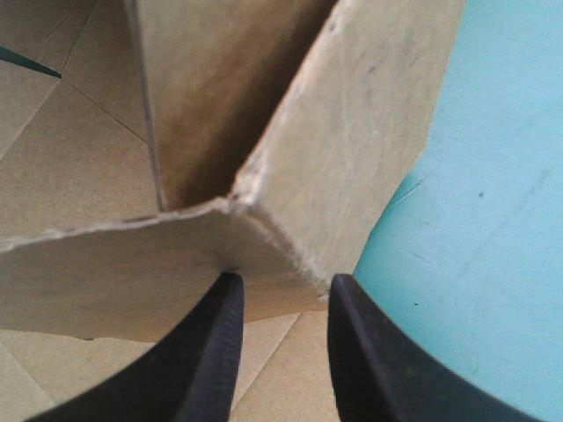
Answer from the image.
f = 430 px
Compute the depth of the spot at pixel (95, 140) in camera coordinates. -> 13.5in
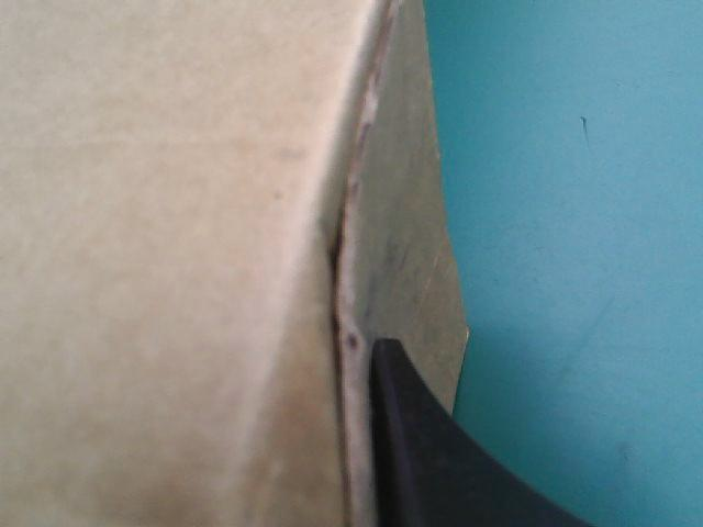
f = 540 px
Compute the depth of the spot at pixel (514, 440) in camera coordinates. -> 8.3in
